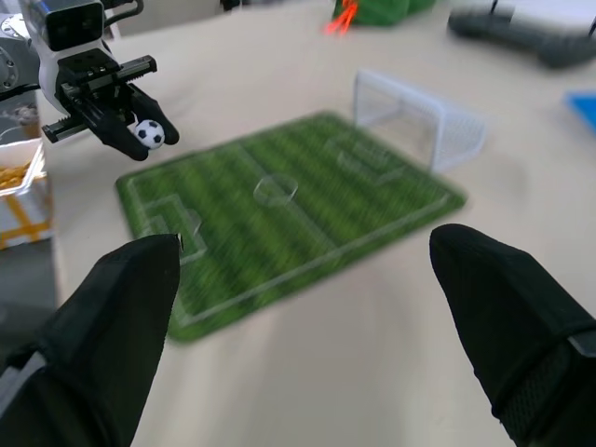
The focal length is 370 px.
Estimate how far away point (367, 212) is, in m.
0.27
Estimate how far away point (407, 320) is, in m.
0.20
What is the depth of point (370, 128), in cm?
37.8
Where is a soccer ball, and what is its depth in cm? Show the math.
Pixel: (150, 134)
Endpoints: (139, 122), (161, 144)
Span in the image = √((161 - 139)² + (144 - 122)²) = 31 px
True span ≈ 2.2 cm
Distance from the camera = focal length × true span / span in the image = 370 × 2.2 / 31 = 26.3 cm
